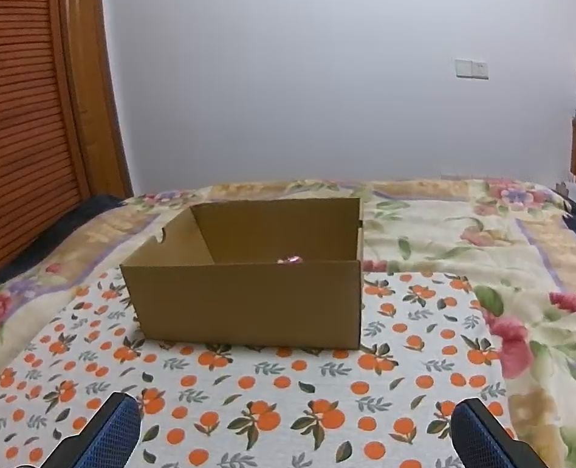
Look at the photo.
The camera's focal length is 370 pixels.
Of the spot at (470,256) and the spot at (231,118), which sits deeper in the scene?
the spot at (231,118)
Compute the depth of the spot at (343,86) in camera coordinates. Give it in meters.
~1.789 m
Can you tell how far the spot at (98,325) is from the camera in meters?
~0.555 m
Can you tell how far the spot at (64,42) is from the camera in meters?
~0.951 m
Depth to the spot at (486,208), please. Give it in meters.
~0.942 m
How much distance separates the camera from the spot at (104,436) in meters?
~0.079 m
